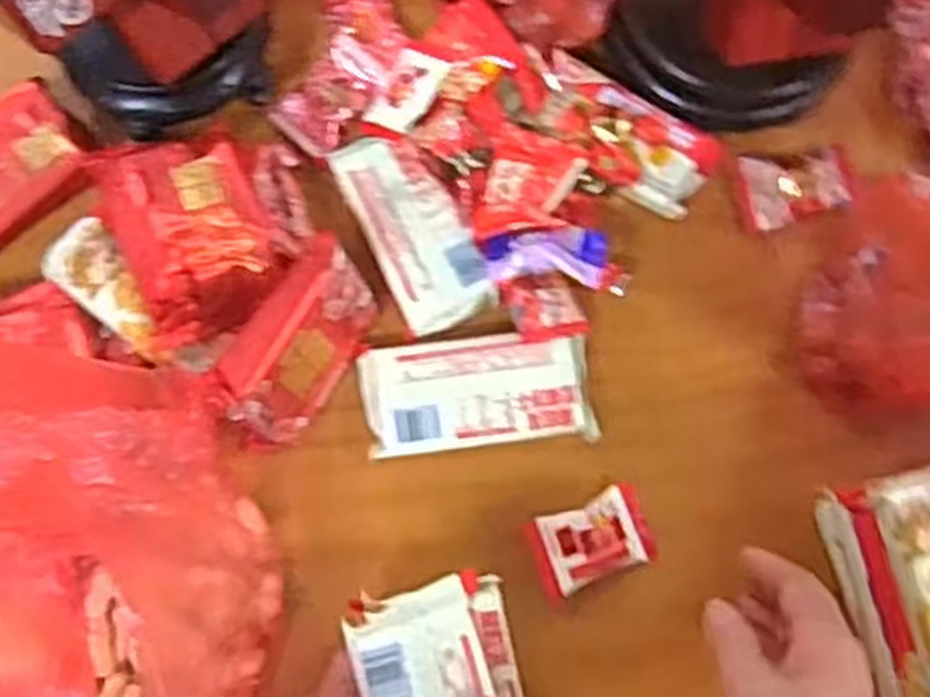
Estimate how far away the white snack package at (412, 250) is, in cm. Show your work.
Edges: (363, 136), (459, 327)
Actual size ≈ 13.5 cm
Size in pixels = √((459 - 363)² + (327 - 136)²) = 214 px
Focal length ≈ 1080 px
Depth = focal length · actual size / size in pixels = 1080 · 13.5 / 214 = 68.1 cm
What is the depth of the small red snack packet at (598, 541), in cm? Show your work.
Edges: (537, 565), (645, 519)
Actual size ≈ 6.8 cm
Size in pixels = √((645 - 537)² + (565 - 519)²) = 117 px
Depth = focal length · actual size / size in pixels = 1080 · 6.8 / 117 = 62.8 cm
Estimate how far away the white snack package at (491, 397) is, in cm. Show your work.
Edges: (362, 406), (586, 383)
Actual size ≈ 13.6 cm
Size in pixels = √((586 - 362)² + (406 - 383)²) = 225 px
Depth = focal length · actual size / size in pixels = 1080 · 13.6 / 225 = 65.3 cm
